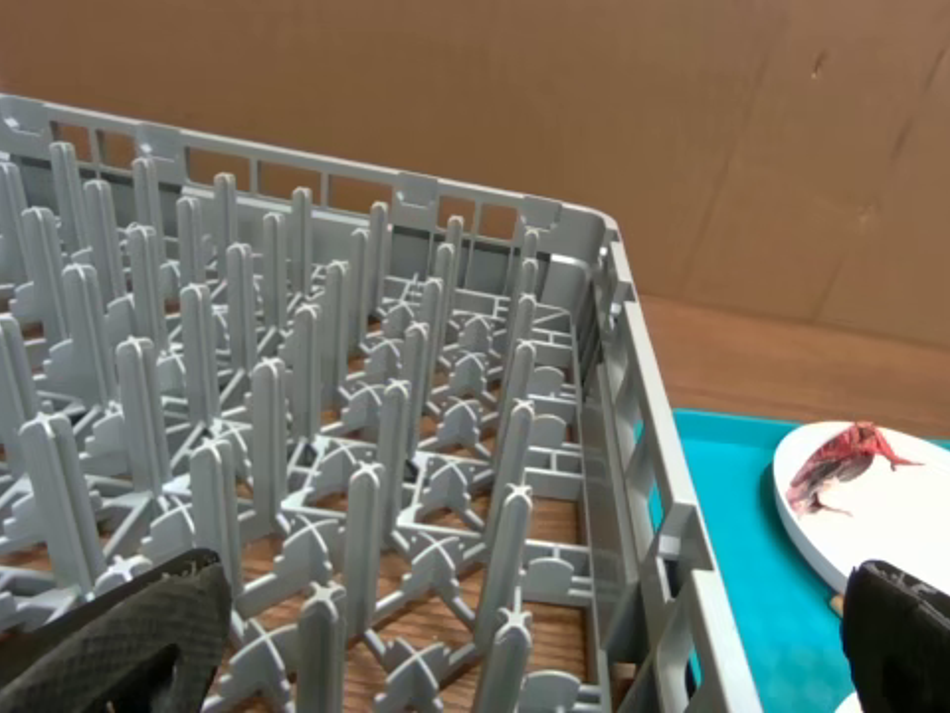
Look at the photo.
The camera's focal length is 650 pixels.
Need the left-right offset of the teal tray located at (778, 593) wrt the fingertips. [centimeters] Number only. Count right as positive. +12.1
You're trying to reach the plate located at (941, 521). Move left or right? right
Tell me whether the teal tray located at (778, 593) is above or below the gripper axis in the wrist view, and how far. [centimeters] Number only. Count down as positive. +17.8
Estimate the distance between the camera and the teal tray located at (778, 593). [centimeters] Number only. 32.6
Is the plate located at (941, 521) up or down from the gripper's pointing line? down
